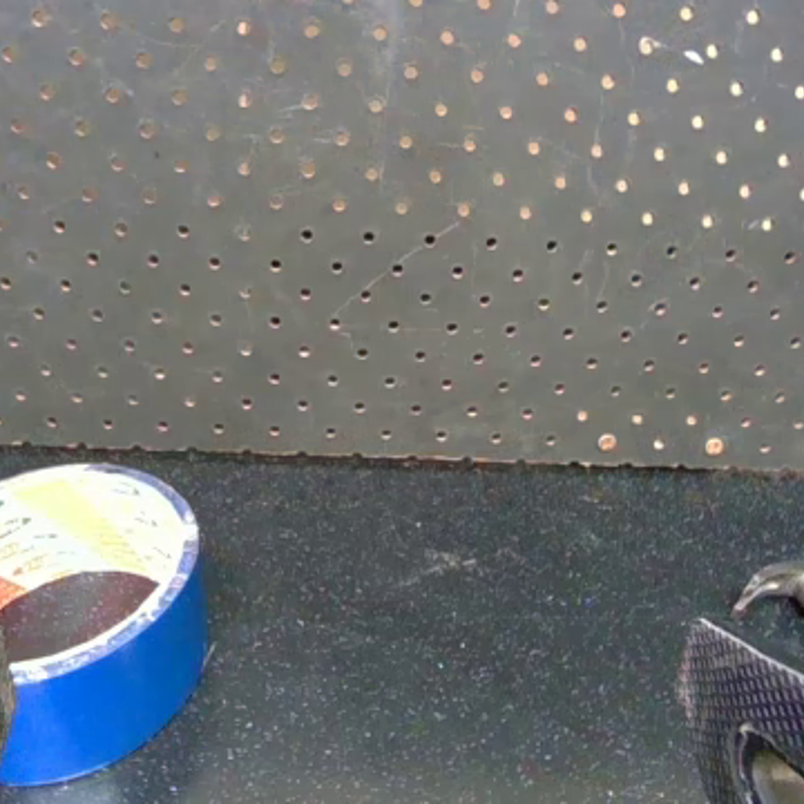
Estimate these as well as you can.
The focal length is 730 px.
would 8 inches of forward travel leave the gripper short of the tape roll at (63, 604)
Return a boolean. false
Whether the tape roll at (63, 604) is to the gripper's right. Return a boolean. false
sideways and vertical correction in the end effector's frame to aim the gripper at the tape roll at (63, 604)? left: 4.2 inches, down: 4.6 inches
